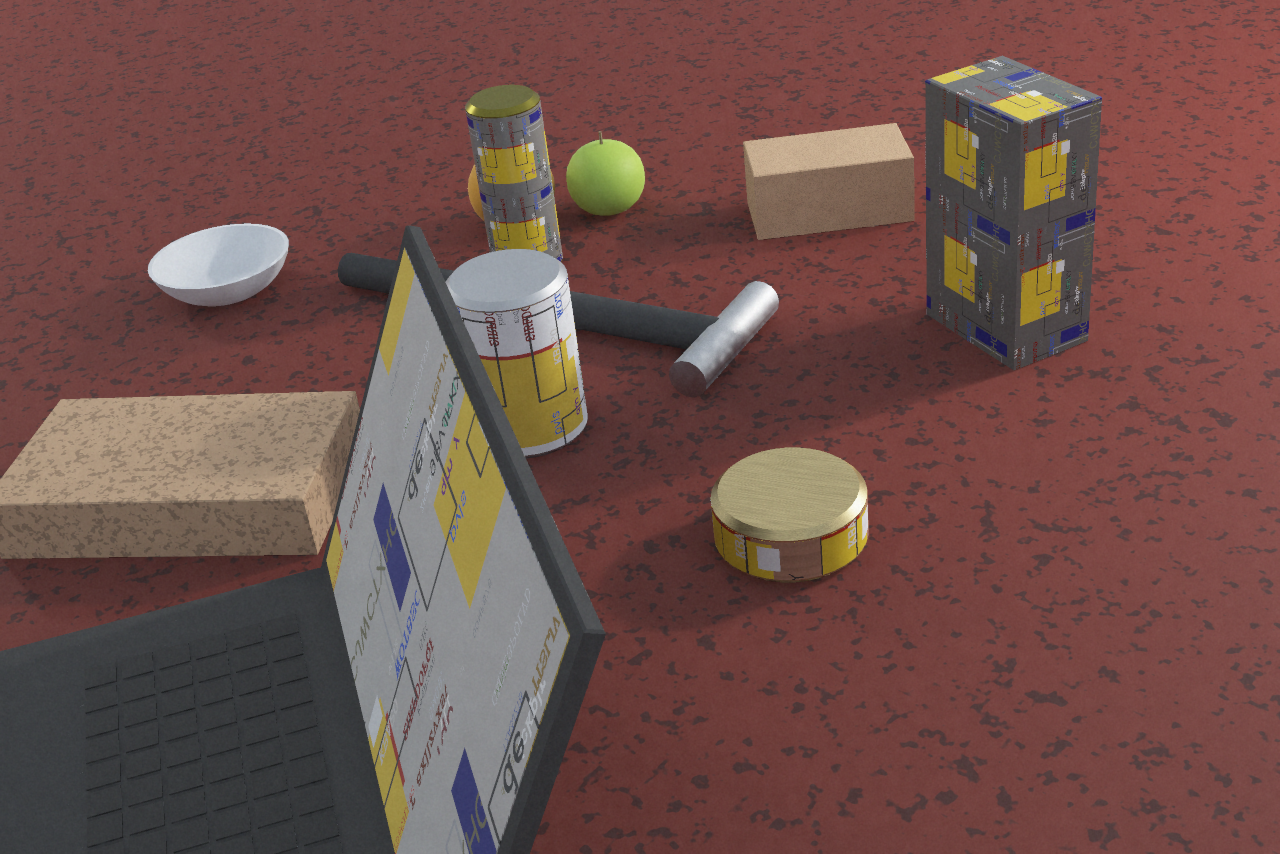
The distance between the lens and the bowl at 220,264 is 124.1 centimeters.
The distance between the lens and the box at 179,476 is 93.3 centimeters.
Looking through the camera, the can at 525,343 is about 93.7 centimeters away.
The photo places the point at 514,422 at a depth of 96.5 centimeters.
